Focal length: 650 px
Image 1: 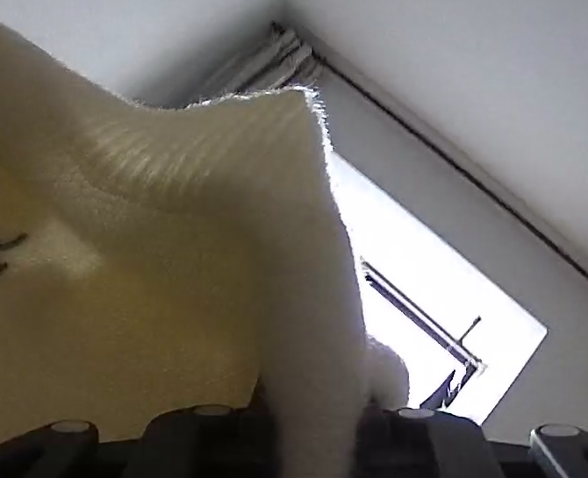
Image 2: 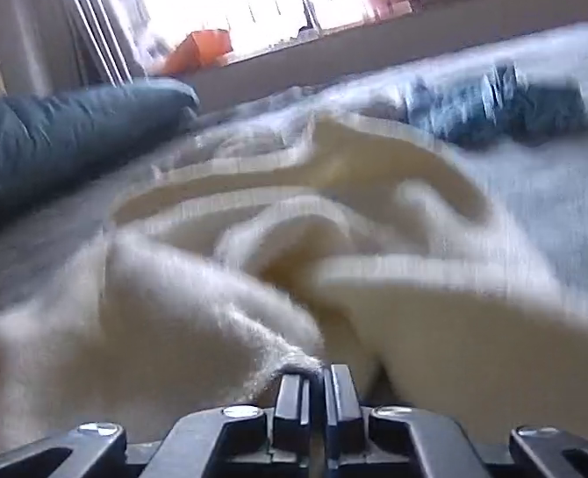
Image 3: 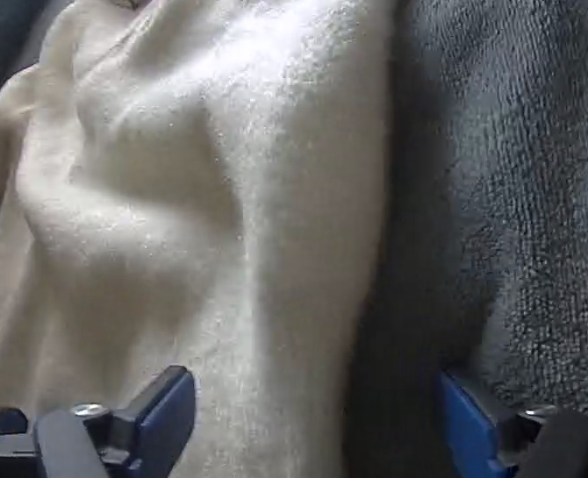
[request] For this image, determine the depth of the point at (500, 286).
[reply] About 0.14 meters from the camera.
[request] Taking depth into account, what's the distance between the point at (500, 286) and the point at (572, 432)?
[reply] That's roughly 0.06 meters.
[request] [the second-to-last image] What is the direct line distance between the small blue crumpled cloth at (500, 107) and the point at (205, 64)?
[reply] roughly 1.86 meters
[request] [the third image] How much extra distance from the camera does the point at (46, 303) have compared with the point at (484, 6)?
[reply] Close to 0.17 meters.
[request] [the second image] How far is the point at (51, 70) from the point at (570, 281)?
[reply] It's about 2.25 meters.
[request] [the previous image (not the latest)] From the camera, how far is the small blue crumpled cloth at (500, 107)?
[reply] Maybe 0.69 meters.
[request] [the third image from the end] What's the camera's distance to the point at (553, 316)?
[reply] Close to 2.57 meters.
